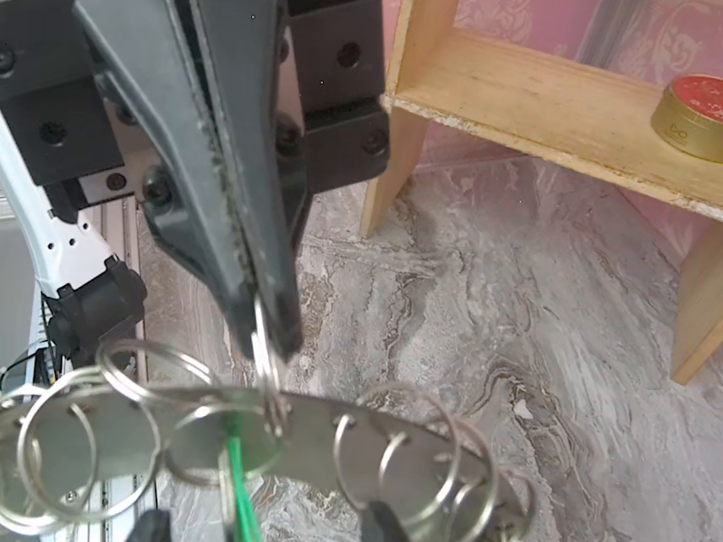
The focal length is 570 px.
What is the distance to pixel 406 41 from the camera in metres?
0.600

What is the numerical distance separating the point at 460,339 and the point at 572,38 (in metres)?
0.503

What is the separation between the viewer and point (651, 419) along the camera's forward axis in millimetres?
688

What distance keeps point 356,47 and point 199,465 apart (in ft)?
0.341

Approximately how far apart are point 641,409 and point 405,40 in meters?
0.450

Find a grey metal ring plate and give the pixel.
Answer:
(115, 453)

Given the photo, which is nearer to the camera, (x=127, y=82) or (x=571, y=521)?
(x=127, y=82)

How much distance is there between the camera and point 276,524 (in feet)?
1.764

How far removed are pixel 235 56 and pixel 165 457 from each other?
73mm

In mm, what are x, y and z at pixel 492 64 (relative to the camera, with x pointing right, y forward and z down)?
(153, 711, -237)

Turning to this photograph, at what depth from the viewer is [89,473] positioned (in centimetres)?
10.7

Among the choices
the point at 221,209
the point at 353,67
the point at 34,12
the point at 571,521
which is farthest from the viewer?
the point at 571,521

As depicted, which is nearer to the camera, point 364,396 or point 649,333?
point 364,396

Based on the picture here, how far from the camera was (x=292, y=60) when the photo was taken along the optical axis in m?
0.134

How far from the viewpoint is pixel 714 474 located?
656mm

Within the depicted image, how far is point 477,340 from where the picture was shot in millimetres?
718

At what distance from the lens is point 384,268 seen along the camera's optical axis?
766mm

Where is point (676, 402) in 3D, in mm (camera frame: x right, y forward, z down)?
(331, 707, 128)
